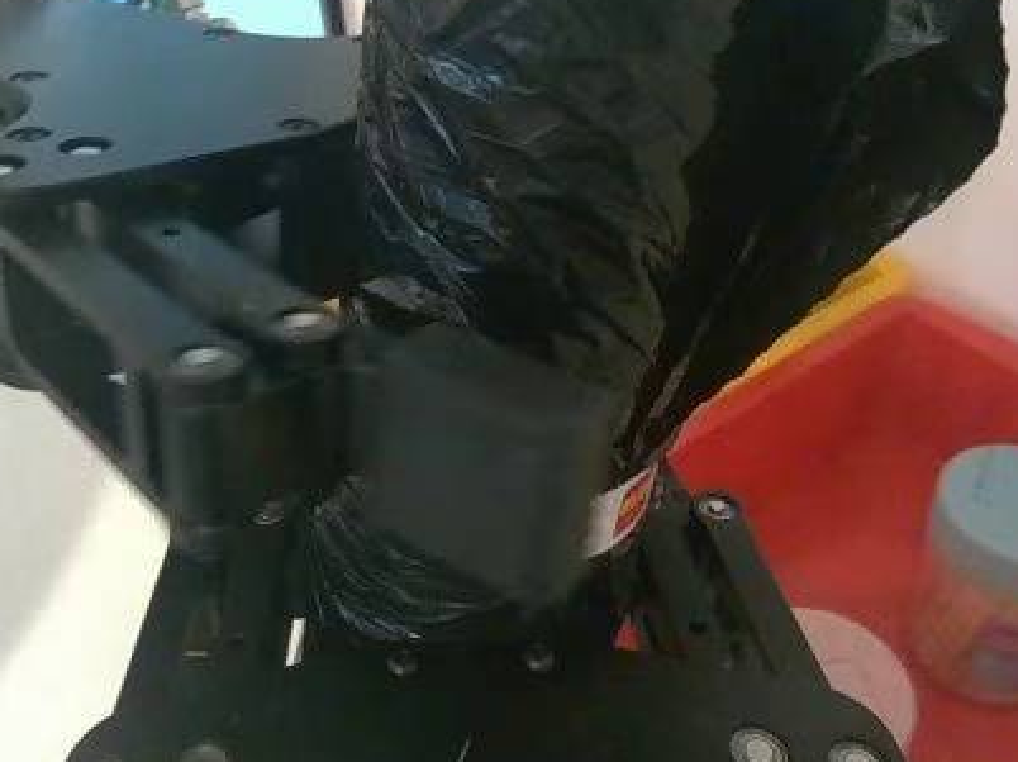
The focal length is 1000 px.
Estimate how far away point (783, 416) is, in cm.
39.3
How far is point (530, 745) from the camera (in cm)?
10.4
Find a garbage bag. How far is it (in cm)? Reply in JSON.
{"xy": [672, 74], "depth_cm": 7.9}
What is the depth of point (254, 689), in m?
0.112
